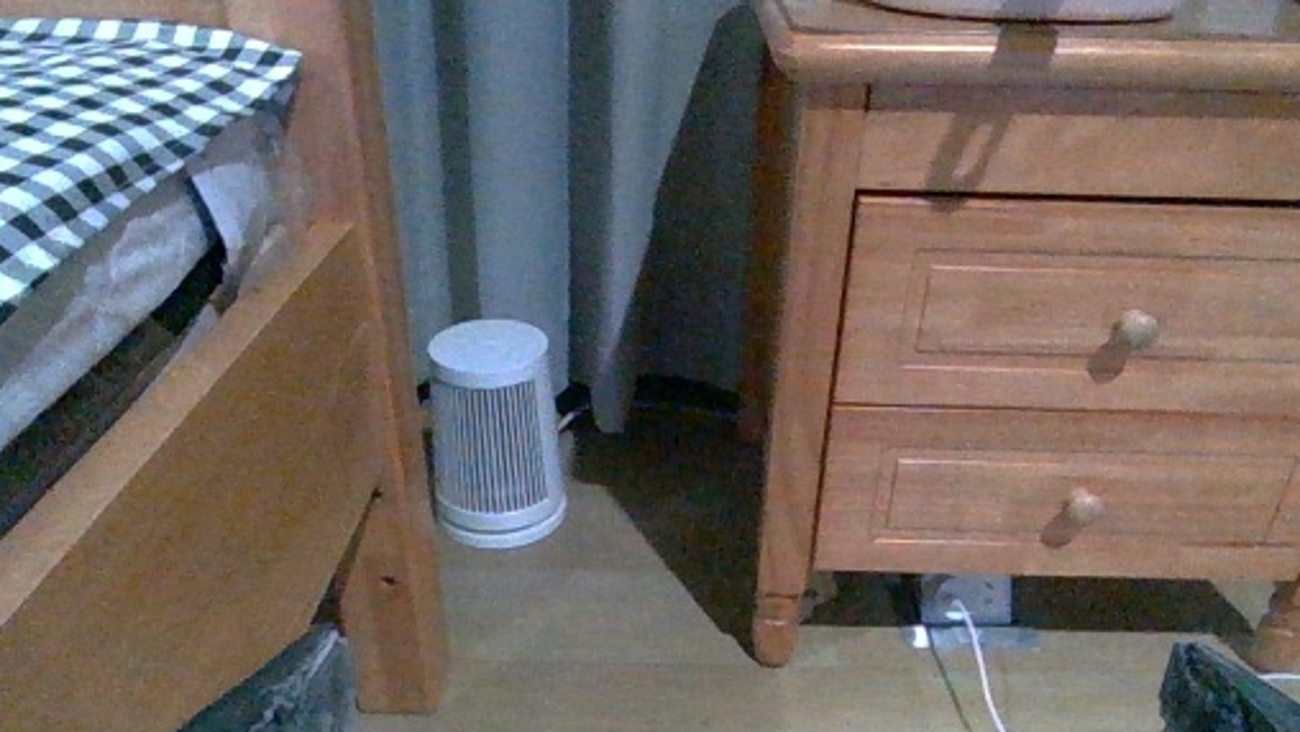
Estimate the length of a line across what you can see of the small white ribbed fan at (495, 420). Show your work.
Physical size ≈ 21.1 cm
Opposite edges: (489, 320), (503, 545)
Size in pixels = √((503 - 489)² + (545 - 320)²) = 225 px
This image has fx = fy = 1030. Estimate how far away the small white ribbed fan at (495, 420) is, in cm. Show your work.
Depth = focal length · physical size / size in pixels = 1030 · 21.1 / 225 = 96.6 cm
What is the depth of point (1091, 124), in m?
0.610
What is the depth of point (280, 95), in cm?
50.8
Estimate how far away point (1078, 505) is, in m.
0.753
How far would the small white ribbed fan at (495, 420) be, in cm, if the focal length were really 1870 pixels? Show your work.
Depth = focal length · physical size / size in pixels = 1870 · 21.1 / 225 = 175.4 cm
